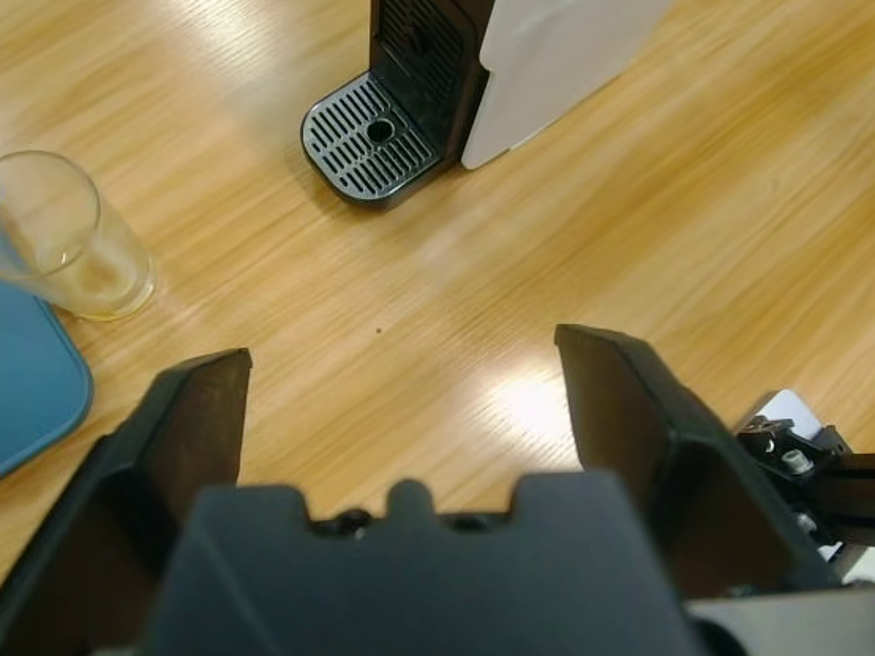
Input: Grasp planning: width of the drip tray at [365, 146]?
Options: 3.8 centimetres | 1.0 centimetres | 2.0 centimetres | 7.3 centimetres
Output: 7.3 centimetres
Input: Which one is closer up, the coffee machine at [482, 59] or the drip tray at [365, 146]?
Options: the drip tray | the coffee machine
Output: the coffee machine
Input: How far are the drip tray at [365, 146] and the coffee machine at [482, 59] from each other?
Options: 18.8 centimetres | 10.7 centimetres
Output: 10.7 centimetres
